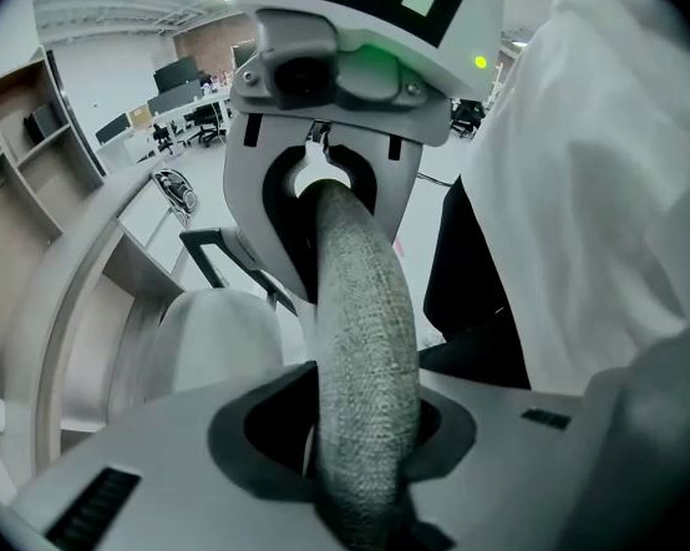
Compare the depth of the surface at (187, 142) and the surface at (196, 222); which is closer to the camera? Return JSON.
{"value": "surface at (196, 222)"}

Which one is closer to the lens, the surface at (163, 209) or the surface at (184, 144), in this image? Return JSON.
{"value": "surface at (163, 209)"}

